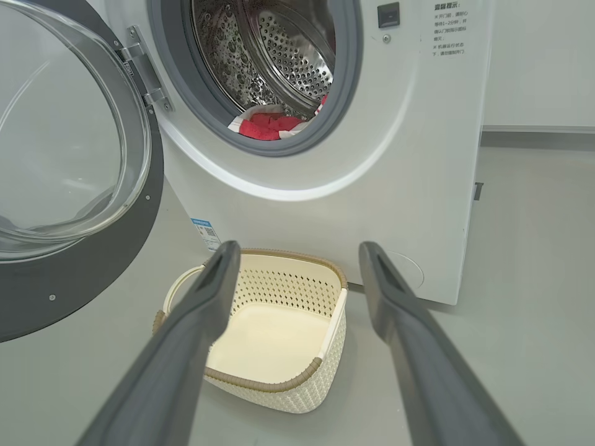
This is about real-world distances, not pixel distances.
<question>Quick check: how far is the spot at 135,344 from the spot at 198,134?</question>
<answer>Just about 426 millimeters.</answer>
<question>What distance separates the spot at 305,350 from the camera?</question>
<answer>The depth is 479 millimeters.</answer>
<question>Quick one: how much further out is the spot at 537,52 than the spot at 219,26?</question>
<answer>It's 132 millimeters farther away.</answer>
<question>I wonder if the spot at 135,344 is further away from the camera than the spot at 258,352. Return a boolean.</question>
<answer>true</answer>
<question>How much distance separates the camera from the spot at 198,134?</question>
<answer>The depth is 539 millimeters.</answer>
<question>Where along the depth axis is the spot at 261,199, counting from the camera?</question>
<answer>About 522 millimeters from the camera.</answer>
